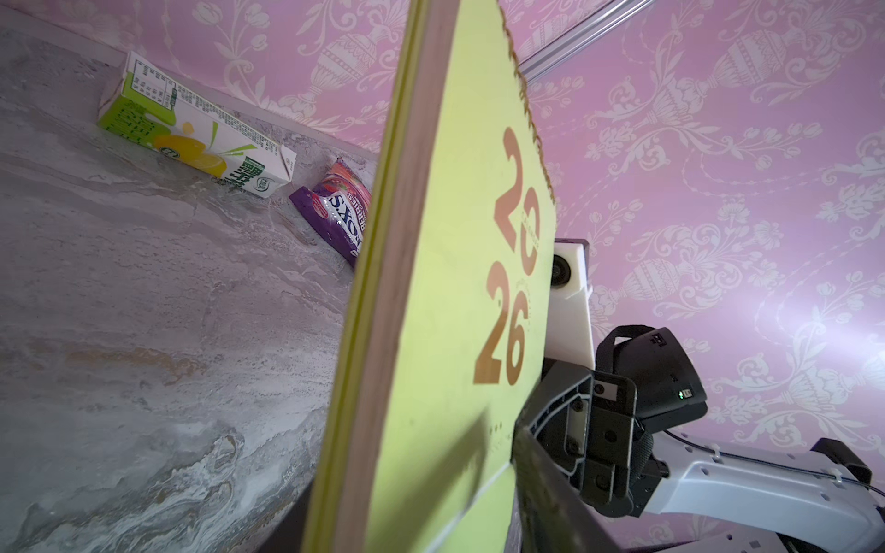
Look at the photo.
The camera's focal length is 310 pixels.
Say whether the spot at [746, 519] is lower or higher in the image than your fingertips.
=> lower
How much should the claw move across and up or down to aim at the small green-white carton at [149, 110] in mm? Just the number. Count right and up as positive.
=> -214, +85
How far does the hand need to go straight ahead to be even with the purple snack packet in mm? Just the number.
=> 320
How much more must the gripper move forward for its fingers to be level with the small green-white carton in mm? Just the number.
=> 192
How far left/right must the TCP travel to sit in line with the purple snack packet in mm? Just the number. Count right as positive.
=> -132
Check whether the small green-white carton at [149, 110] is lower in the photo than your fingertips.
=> no
